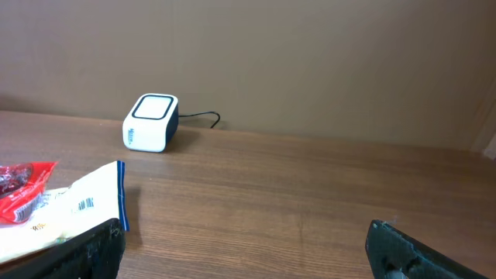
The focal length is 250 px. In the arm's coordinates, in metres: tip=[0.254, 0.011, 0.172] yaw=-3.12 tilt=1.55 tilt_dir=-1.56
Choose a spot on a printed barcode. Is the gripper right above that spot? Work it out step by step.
Printed barcode: pixel (87, 202)
Where the gripper would land: below the image
Error right in the image ≈ -0.183 m
Error up in the image ≈ 0.169 m
Image right, in the arm's axes = (cos(yaw), sin(yaw)) = (cos(-3.12), sin(-3.12)) = (-1.000, -0.022)
Image up, in the arm's axes = (-sin(yaw), cos(yaw)) = (0.022, -1.000)
Move = error right × image right + error up × image up = -0.183 × (-1.000, -0.022) + 0.169 × (0.022, -1.000) = (0.187, -0.165) m
New position = tip + move = (0.254, 0.011) + (0.187, -0.165) = (0.441, -0.154) m
Length of the move = √(0.187² + (-0.165)²) = 0.249 m
Lined up (within 0.02 m)? 0.249 ≥ 0.02, so no
